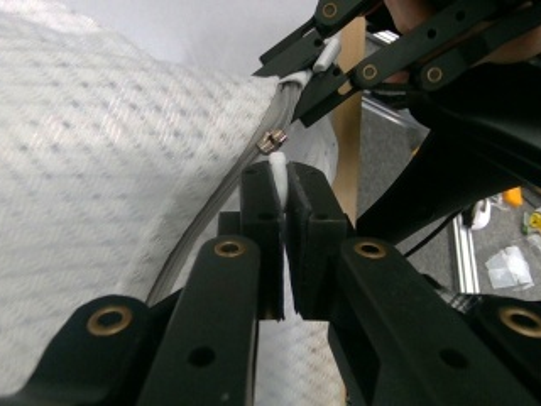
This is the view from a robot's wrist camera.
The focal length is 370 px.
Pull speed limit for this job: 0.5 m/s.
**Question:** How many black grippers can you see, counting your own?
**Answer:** Two

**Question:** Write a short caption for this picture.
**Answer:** Two black robotic grippers work on a zipper along the edge of white textured fabric.

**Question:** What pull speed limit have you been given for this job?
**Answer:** The pull speed limit is 0.5 m/s.

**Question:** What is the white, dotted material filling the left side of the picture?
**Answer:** White textured fabric

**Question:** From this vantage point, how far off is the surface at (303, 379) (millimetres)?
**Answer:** 147

